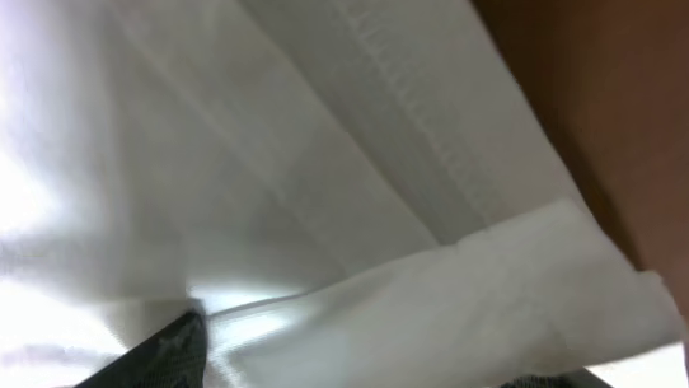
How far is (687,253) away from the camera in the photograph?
85mm

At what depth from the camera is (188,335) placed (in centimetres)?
8.4

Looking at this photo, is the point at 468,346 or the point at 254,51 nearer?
the point at 254,51

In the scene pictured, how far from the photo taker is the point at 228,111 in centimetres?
7.6

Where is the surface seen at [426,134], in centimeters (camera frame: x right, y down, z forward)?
(1.5, -1.1, 7.7)

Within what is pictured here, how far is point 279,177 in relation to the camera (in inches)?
3.18

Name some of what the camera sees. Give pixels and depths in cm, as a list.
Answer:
- stitched hem (427,134): 7.7 cm
- shirt (132,121): 7.6 cm

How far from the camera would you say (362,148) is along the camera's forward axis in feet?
0.26

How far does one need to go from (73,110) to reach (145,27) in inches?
0.84

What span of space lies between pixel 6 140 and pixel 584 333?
126 mm

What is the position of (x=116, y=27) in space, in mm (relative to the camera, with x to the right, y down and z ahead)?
(-39, -28, 70)

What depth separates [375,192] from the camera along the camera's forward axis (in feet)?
0.27

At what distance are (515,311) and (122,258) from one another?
8.6 cm

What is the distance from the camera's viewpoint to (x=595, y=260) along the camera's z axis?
0.09 meters

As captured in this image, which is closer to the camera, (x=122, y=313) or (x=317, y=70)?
(x=317, y=70)

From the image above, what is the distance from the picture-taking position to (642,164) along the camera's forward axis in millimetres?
78
